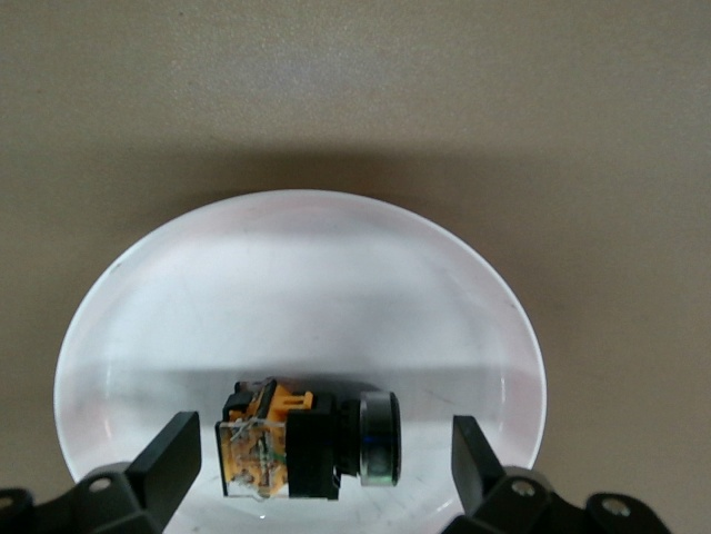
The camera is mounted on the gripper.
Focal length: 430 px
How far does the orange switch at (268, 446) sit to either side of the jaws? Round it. It comes to 0.02 metres to the left.
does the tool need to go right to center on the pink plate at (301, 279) No
